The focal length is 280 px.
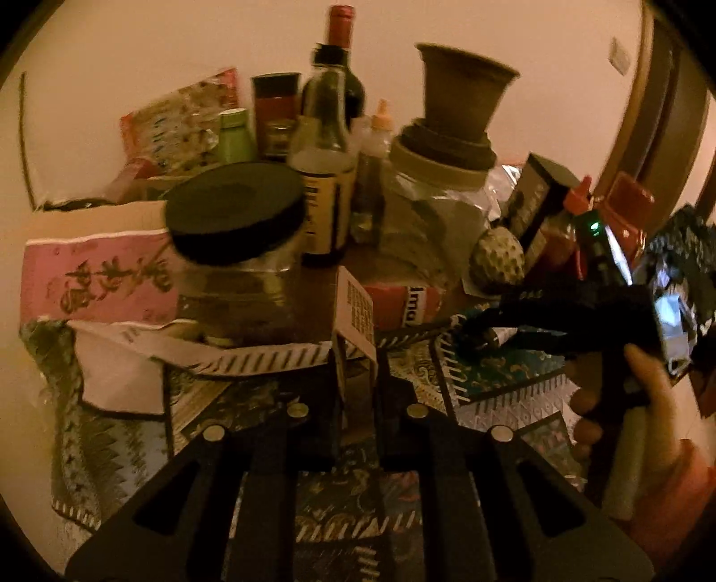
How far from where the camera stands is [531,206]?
30.3 centimetres

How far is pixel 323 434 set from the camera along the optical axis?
75 mm

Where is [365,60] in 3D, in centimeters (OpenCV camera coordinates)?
(1.2, -32.4, 29.2)

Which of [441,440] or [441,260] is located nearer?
[441,440]

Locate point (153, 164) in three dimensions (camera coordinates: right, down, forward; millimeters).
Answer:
(-306, -187, 296)

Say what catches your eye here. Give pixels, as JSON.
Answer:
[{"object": "red sleeve", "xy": [676, 493]}]

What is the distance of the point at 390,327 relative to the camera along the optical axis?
0.22m

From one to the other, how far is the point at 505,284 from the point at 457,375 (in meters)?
0.12

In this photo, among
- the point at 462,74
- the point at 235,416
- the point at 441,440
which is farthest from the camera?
the point at 235,416

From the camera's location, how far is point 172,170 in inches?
12.42

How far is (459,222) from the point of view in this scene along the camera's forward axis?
0.21 meters

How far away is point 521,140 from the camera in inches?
16.00

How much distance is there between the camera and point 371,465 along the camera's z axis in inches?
6.95

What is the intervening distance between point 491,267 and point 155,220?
13.84 inches

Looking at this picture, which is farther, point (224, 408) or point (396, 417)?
point (224, 408)

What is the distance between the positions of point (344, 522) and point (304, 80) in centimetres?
49.2

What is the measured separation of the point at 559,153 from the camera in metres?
0.42

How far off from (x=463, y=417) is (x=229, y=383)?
201 millimetres
